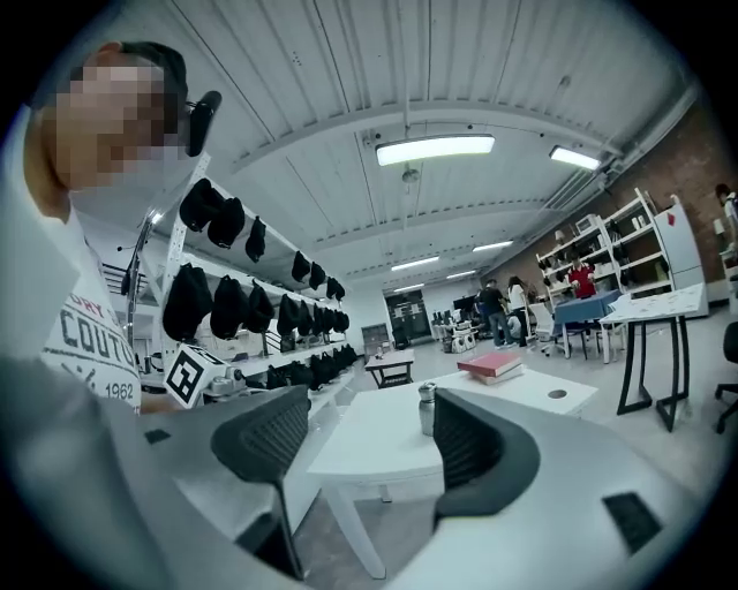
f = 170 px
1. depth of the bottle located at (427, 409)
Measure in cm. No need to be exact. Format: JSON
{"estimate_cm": 39}
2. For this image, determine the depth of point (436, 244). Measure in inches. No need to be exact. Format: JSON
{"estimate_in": 165}
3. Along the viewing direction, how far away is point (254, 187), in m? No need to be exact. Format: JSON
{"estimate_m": 1.57}
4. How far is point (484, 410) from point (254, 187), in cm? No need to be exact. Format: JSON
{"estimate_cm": 246}
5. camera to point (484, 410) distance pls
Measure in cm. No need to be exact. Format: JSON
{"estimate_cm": 5}
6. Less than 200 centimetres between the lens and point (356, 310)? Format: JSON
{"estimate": false}
